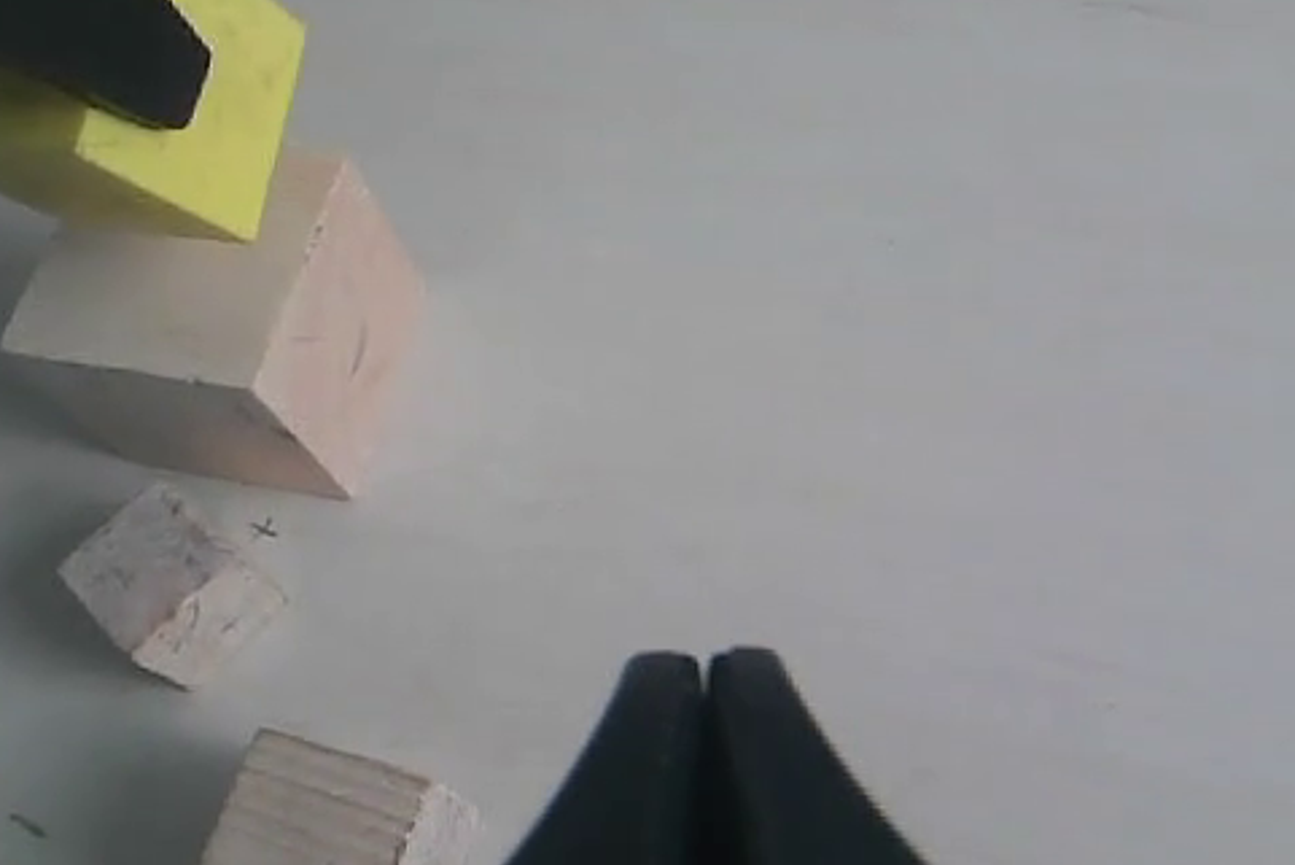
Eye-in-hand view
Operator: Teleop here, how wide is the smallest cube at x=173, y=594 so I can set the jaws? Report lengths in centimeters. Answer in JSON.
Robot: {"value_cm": 5.3}
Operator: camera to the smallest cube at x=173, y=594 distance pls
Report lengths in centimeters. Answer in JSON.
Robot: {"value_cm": 37.6}
